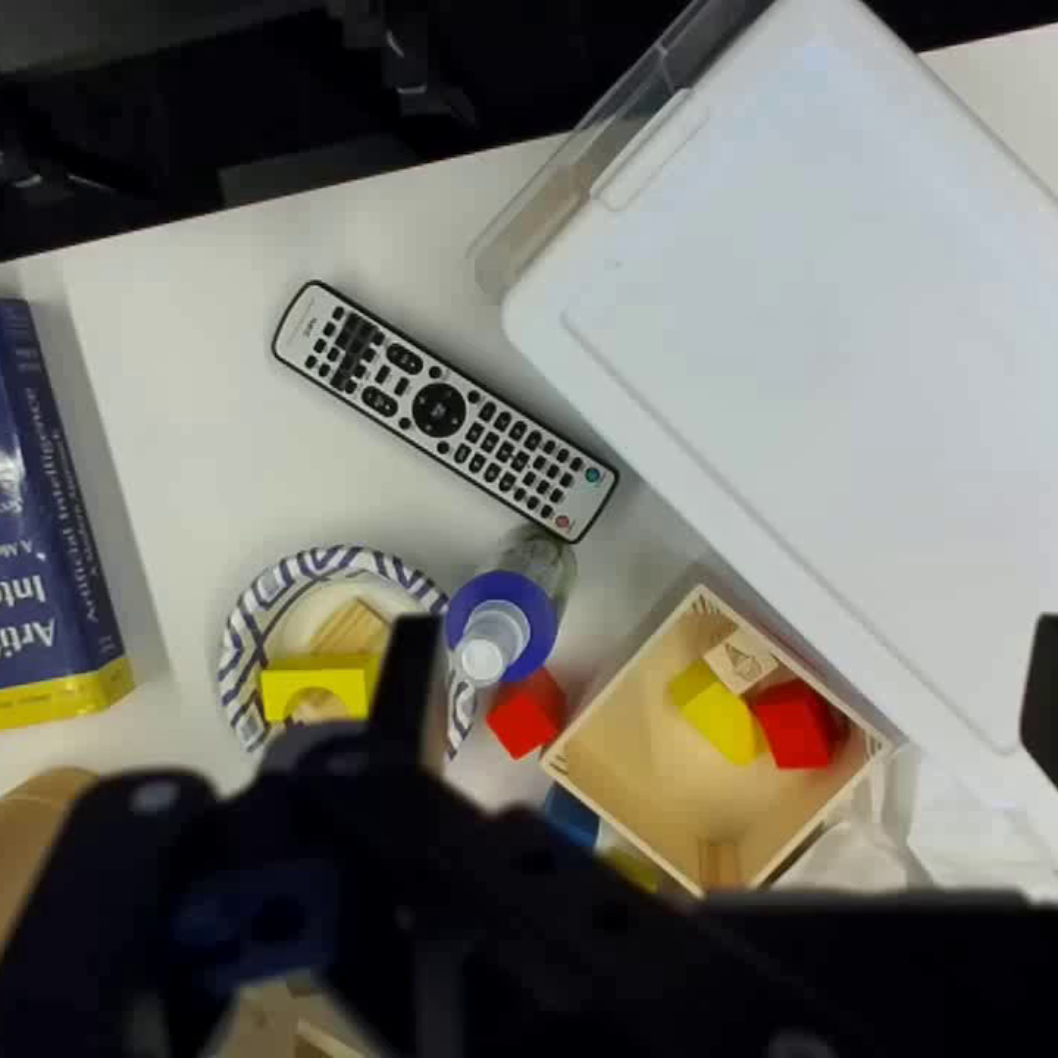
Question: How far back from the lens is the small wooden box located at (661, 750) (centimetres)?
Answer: 64.5

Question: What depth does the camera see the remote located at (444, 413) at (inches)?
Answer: 23.7

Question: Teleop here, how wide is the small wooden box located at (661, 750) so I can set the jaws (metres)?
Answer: 0.141

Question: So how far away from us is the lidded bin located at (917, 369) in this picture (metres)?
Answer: 0.481

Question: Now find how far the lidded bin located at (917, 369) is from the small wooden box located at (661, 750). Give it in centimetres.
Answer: 27.8

